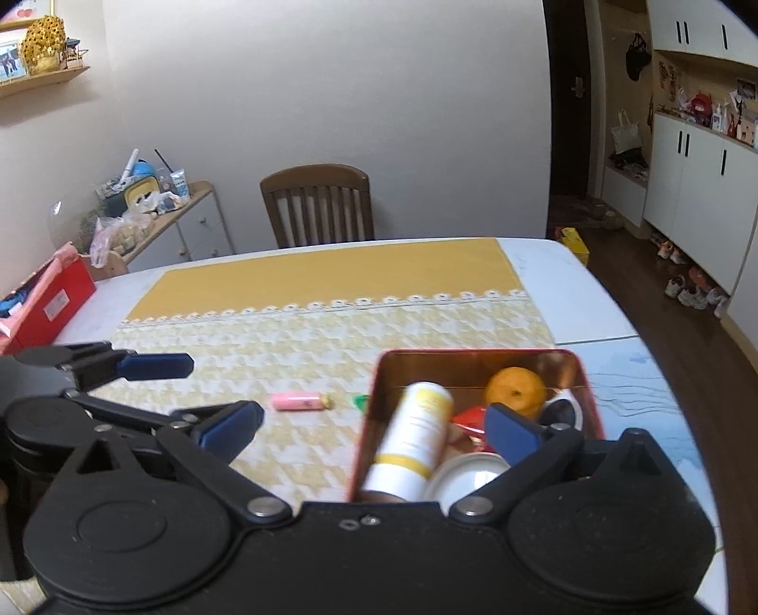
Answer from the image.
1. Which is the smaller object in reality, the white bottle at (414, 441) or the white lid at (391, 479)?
The white lid.
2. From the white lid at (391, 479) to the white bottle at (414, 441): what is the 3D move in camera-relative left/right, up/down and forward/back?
Right 1.8 cm, then up 2.1 cm, then forward 2.2 cm.
